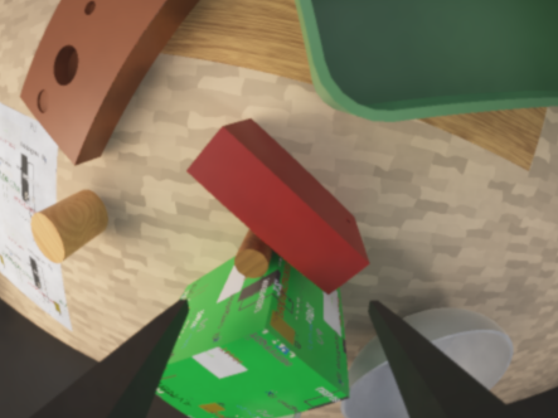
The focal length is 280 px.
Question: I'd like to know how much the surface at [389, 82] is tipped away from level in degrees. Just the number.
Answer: 0

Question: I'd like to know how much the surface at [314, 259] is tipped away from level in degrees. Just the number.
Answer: 0

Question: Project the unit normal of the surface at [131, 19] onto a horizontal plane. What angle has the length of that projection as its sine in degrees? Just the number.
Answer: 0

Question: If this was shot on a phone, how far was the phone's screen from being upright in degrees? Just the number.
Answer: 67

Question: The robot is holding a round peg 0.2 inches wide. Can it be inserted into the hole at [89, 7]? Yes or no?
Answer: yes

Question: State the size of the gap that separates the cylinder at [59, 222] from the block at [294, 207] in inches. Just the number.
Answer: 4.9

